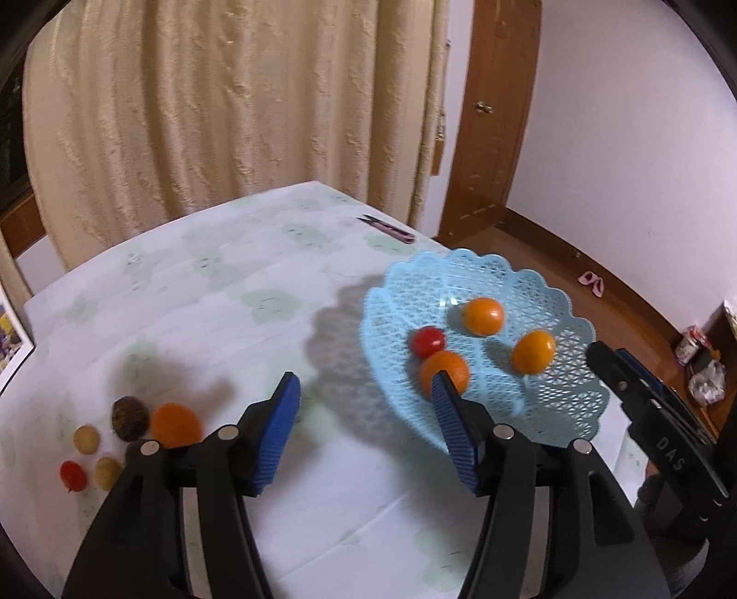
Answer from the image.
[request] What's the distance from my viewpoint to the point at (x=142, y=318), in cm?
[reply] 24.6 centimetres
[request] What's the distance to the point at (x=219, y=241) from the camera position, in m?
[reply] 0.360 metres
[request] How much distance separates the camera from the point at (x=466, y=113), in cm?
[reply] 114.6 centimetres
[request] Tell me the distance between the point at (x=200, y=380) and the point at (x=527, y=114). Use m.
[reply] 2.494 metres
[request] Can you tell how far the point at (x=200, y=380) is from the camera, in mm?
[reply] 206 millimetres
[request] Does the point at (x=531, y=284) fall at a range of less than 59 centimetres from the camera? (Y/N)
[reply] Y
